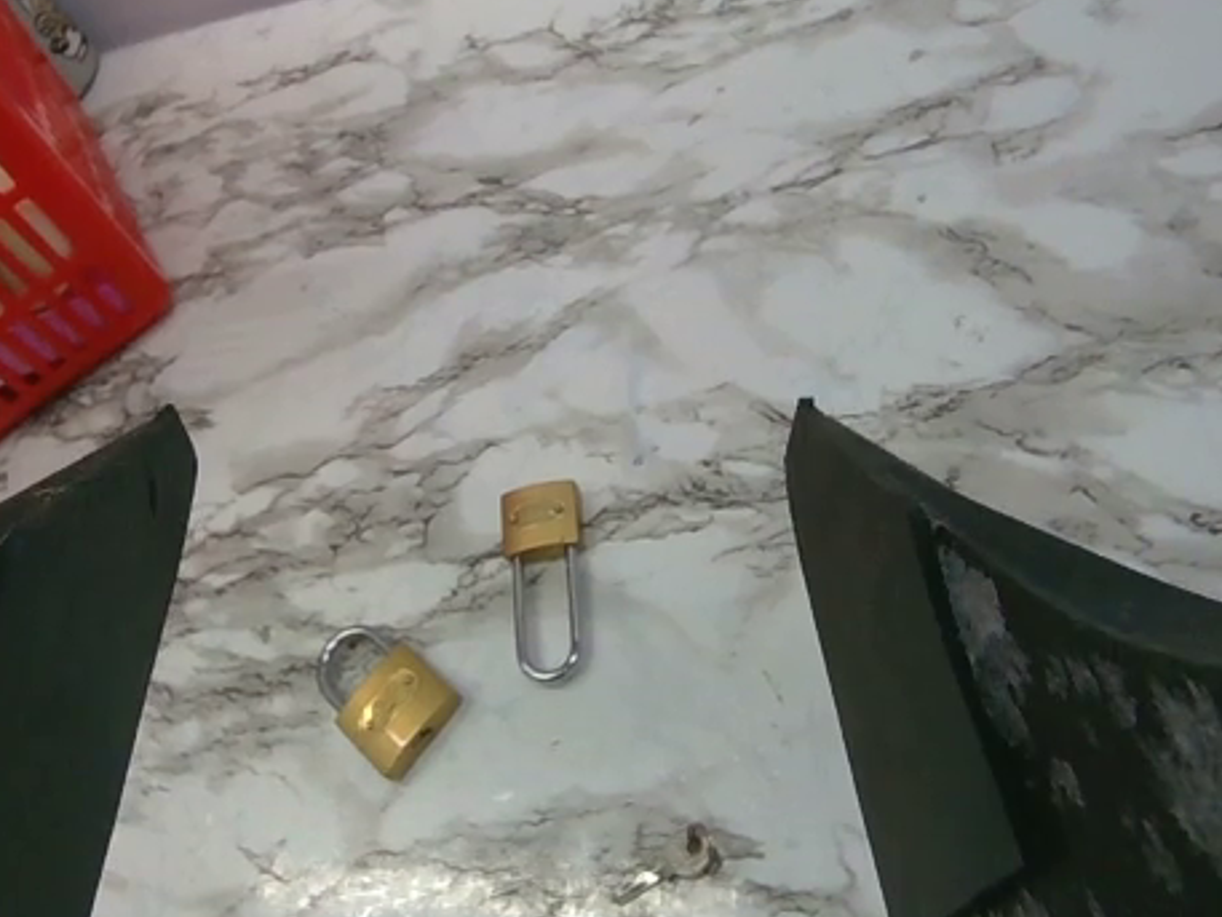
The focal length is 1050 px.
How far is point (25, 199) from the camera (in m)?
0.465
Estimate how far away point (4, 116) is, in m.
0.439
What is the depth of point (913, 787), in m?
0.103
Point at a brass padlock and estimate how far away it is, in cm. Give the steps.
Location: (399, 707)
Edge pixels: (345, 731), (415, 654)
Apparent size = √((415 − 345)² + (731 − 654)²) = 104 px
Actual size ≈ 3.6 cm
Depth = focal length × actual size ÷ apparent size = 1050 × 3.6 ÷ 104 = 36.3 cm
